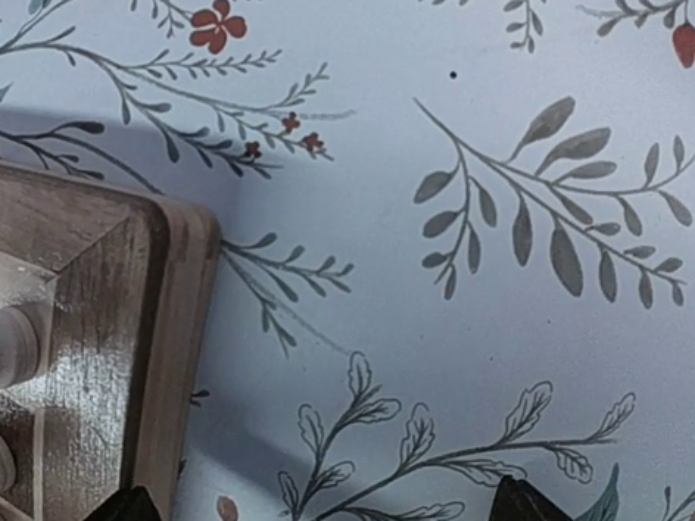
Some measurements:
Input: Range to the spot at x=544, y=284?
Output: 0.094 m.
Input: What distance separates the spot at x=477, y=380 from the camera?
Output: 0.098 m.
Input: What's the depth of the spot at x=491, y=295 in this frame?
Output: 0.097 m.
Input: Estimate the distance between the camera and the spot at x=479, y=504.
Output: 0.098 m.
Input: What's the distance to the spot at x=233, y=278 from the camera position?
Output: 0.107 m.
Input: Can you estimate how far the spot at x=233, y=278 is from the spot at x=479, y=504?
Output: 0.073 m.
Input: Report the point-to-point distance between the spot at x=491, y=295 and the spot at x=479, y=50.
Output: 0.050 m.
